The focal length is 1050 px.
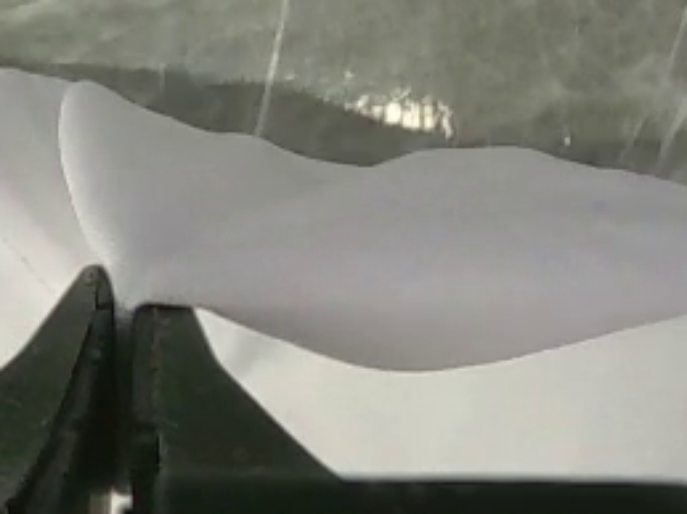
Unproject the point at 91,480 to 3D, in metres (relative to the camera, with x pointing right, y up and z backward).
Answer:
(-0.024, -0.021, -0.097)

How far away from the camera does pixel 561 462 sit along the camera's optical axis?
0.861ft

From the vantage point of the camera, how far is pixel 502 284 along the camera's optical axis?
0.256 meters

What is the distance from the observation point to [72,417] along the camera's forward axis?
3.58 inches

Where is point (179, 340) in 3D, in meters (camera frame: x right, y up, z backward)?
(-0.018, -0.009, -0.112)

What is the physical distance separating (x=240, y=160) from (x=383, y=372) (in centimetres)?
6.4

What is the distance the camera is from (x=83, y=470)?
0.302 feet

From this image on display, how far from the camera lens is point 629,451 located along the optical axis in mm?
257

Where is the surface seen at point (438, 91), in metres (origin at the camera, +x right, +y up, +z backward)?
(0.022, 0.040, -0.258)

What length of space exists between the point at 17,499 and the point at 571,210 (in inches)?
7.75

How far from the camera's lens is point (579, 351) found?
258 mm

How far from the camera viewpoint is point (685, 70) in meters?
0.241

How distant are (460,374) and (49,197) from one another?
0.128 metres

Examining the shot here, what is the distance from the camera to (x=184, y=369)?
0.337 feet

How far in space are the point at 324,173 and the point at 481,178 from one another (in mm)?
38

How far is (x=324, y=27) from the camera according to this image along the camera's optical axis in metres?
0.265
